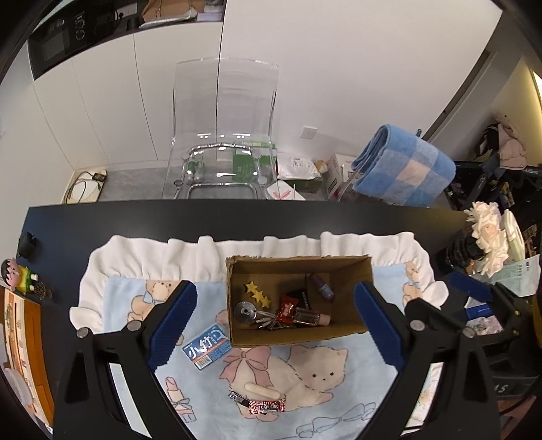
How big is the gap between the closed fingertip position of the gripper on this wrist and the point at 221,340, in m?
0.22

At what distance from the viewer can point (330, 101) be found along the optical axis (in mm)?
1006

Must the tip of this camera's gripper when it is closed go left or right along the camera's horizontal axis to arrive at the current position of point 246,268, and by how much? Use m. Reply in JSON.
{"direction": "left", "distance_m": 0.045}

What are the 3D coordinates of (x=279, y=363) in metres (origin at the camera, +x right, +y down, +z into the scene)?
(0.001, 0.238, 0.293)

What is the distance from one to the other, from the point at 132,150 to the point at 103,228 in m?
0.94

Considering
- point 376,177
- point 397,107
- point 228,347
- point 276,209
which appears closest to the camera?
point 228,347

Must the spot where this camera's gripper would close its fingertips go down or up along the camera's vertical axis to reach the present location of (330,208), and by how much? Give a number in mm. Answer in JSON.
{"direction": "up", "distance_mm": 67}

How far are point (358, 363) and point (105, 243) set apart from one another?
1.797 feet

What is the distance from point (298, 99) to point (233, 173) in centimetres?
54.1

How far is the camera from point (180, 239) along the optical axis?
35.6 cm

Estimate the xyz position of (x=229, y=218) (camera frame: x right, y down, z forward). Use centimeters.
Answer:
(-9.6, -0.8, 40.2)

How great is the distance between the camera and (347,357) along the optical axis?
12.49 inches

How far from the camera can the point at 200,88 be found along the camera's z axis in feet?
2.41

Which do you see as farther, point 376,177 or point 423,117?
point 423,117

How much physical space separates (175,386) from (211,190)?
84.6cm

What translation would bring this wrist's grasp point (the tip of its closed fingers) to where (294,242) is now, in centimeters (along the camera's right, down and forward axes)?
(3.2, 0.3, 27.4)

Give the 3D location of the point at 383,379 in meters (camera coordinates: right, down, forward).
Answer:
(0.220, 0.329, 0.300)

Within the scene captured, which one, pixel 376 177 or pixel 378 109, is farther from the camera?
pixel 378 109

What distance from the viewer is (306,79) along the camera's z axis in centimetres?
86.5

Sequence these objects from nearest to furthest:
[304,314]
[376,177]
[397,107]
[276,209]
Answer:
[304,314] → [276,209] → [376,177] → [397,107]

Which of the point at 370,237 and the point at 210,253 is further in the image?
the point at 370,237

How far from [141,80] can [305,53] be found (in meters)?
0.77

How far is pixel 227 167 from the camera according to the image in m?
1.02

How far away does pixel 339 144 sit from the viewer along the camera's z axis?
4.362 feet

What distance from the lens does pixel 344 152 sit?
140.6 cm

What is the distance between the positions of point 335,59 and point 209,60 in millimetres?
593

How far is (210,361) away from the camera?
9.79 inches
